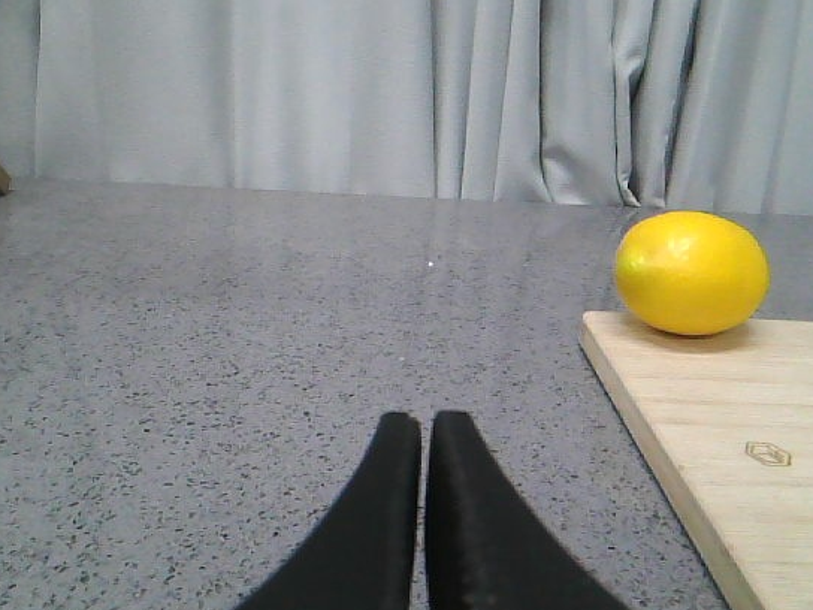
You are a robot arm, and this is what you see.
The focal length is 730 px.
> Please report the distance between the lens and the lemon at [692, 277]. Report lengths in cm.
approximately 35.5 cm
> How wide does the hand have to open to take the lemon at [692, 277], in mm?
approximately 75 mm
